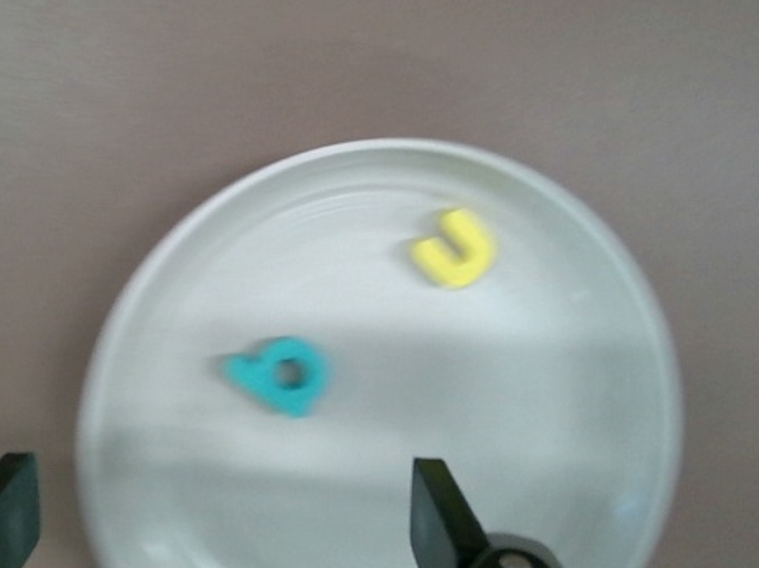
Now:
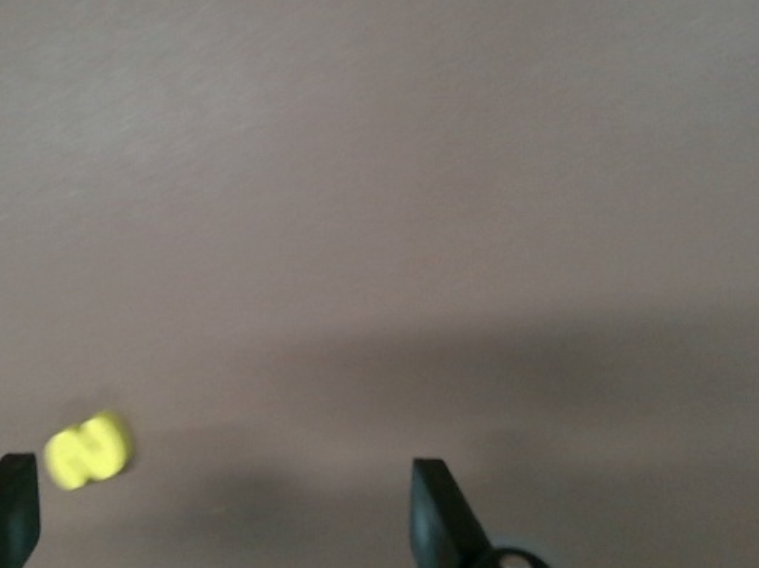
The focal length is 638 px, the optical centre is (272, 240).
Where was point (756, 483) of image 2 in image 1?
out of view
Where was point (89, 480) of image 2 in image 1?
out of view
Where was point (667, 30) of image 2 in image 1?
out of view
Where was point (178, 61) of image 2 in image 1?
out of view
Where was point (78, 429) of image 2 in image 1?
out of view
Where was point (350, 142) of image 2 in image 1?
out of view
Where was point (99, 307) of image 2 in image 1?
out of view
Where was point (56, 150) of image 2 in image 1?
out of view
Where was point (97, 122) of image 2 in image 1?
out of view
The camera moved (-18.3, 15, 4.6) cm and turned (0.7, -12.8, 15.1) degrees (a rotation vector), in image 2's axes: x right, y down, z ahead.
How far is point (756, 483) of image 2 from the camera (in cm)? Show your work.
Same point in image 1: out of view, so can't triangulate
Depth by eye ≈ 19.2 cm
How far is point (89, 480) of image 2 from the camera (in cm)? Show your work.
Same point in image 1: out of view, so can't triangulate
Depth by eye ≈ 21.6 cm
